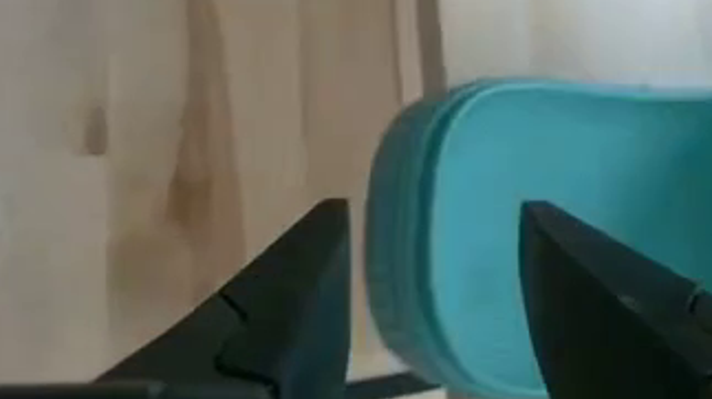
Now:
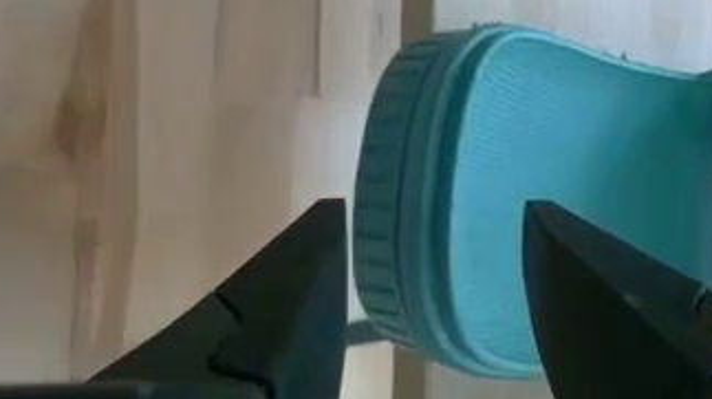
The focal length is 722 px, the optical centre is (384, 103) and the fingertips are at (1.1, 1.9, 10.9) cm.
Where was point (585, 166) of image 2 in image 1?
[605, 198]
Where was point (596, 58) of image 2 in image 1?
[601, 96]
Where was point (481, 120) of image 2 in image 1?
[470, 170]
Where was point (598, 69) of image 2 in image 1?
[606, 105]
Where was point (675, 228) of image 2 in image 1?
out of view
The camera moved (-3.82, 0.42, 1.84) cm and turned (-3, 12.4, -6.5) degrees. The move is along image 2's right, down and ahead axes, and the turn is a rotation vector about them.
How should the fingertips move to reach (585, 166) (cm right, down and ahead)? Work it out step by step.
Same point in image 1: (605, 198)
Lens distortion: small
Without the rotation = (605, 198) rotated by (3, -12.4, 6.5) degrees = (432, 171)
Shift in x = 432 − 585 = -153 px
Pixels from centre = 432 − 384 = 48 px
Depth = (focal length × move right − pixels from centre × move ahead) / shift = (722 × (-3.82) − 48 × 1.84) / (-153) = (-2758.04 − 88.32) / (-153) = -2846.36 / (-153) = 18.6 cm
Right of the camera = (x − centre x) × depth / focal length = (585 − 384) × 18.6 / 722 = 5.2 cm
Down from the camera = (y − centre y) × depth / focal length = (166 − 103) × 18.6 / 722 = 1.6 cm
Offset = (right, down, depth) − fingertips = (5.2, 1.6, 18.6) − (1.1, 1.9, 10.9) = (4.1, -0.3, 7.7) cm
Between the fingers? no
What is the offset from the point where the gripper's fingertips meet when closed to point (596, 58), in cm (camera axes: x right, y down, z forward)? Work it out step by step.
Same point in image 1: (601, 96)
Lens distortion: small
Without the rotation = (601, 96) rotated by (3, -12.4, 6.5) degrees = (441, 74)
Shift in x = 441 − 596 = -155 px
Pixels from centre = 441 − 384 = 57 px
Depth = (focal length × move right − pixels from centre × move ahead) / shift = (722 × (-3.82) − 57 × 1.84) / (-155) = (-2758.04 − 104.88) / (-155) = -2862.92 / (-155) = 18.5 cm
Right of the camera = (x − centre x) × depth / focal length = (596 − 384) × 18.5 / 722 = 5.4 cm
Down from the camera = (y − centre y) × depth / focal length = (58 − 103) × 18.5 / 722 = -1.2 cm
Offset = (right, down, depth) − fingertips = (5.4, -1.2, 18.5) − (1.1, 1.9, 10.9) = (4.3, -3.1, 7.6) cm
Between the fingers? no
